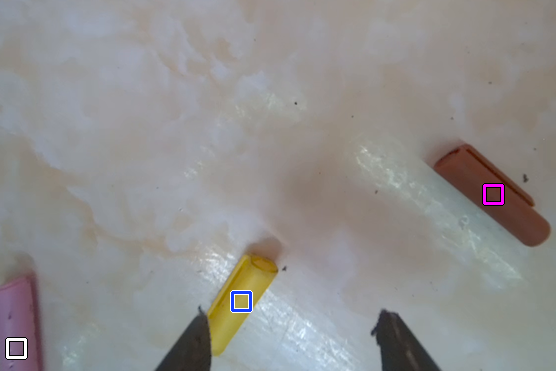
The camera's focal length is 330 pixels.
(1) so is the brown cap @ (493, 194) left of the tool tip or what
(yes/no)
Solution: no
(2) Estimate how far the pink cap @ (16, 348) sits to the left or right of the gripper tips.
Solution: left: 0.116 m
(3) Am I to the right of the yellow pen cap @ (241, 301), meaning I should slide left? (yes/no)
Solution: yes
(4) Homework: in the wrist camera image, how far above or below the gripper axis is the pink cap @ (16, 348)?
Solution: down: 0.049 m
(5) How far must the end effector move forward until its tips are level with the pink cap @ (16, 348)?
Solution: around 0.028 m
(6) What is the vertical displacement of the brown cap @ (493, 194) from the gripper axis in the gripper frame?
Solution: up: 0.020 m
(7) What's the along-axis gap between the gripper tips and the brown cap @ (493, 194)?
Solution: around 0.033 m
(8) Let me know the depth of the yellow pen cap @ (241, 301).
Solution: around 0.128 m
